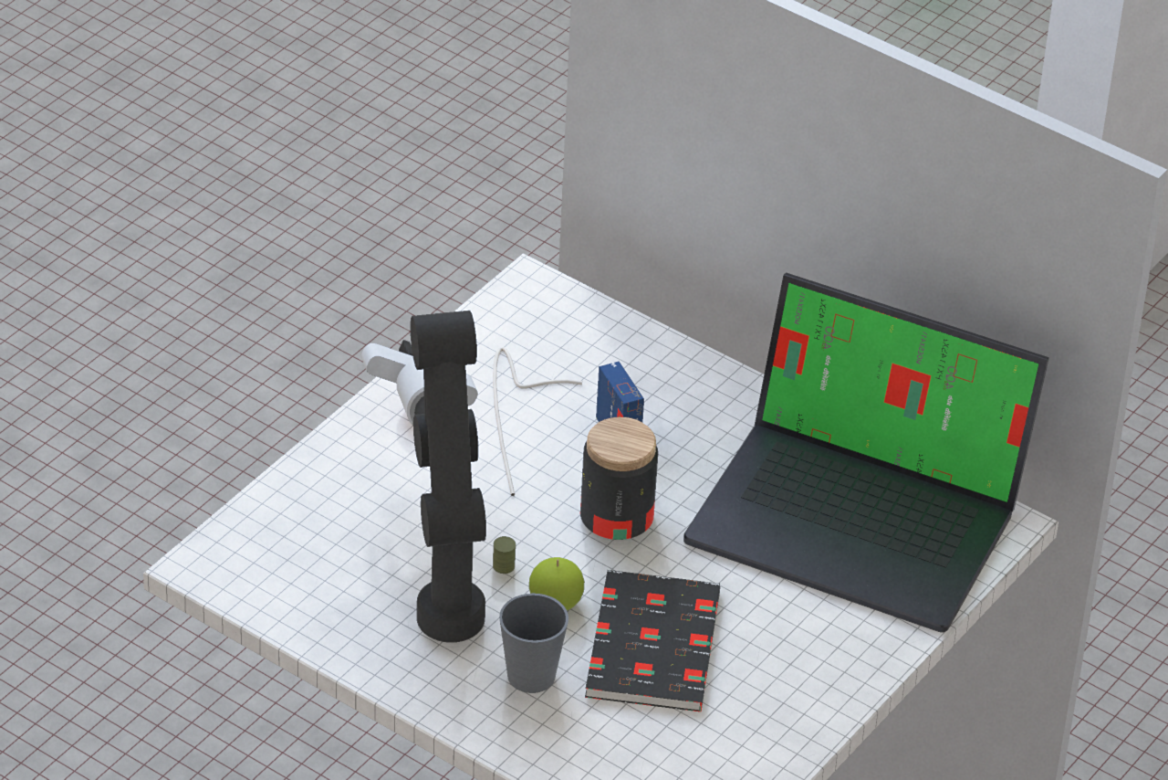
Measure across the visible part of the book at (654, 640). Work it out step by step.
Physical size ~ 13.4 cm
Endpoints: (595, 631), (710, 649)
Size in the image = sqrt((710 - 595)**2 + (649 - 631)**2) = 116 px
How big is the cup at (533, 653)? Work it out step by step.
Physical size ~ 11.2 cm
Endpoints: (533, 594), (533, 692)
Size in the image = 692 - 594 = 98 px
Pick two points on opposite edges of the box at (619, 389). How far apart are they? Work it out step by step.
Physical size ~ 6.8 cm
Endpoints: (619, 417), (620, 364)
Size in the image = sqrt((620 - 619)**2 + (417 - 364)**2) = 53 px
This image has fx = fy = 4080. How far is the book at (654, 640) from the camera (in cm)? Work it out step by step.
Distance from the camera = focal length * physical size / size in the image = 4080 * 13.4 / 116 = 471.3 cm
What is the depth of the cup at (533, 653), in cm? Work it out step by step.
Distance from the camera = focal length * physical size / size in the image = 4080 * 11.2 / 98 = 466.3 cm
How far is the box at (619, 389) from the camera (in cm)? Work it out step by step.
Distance from the camera = focal length * physical size / size in the image = 4080 * 6.8 / 53 = 523.5 cm
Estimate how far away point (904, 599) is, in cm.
476.0
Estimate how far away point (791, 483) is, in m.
4.899
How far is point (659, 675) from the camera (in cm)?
464.8
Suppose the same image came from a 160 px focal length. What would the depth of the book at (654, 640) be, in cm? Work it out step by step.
Distance from the camera = focal length * physical size / size in the image = 160 * 13.4 / 116 = 18.5 cm
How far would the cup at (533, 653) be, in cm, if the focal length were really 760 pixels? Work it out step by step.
Distance from the camera = focal length * physical size / size in the image = 760 * 11.2 / 98 = 86.9 cm
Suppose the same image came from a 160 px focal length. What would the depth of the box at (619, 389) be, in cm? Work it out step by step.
Distance from the camera = focal length * physical size / size in the image = 160 * 6.8 / 53 = 20.5 cm
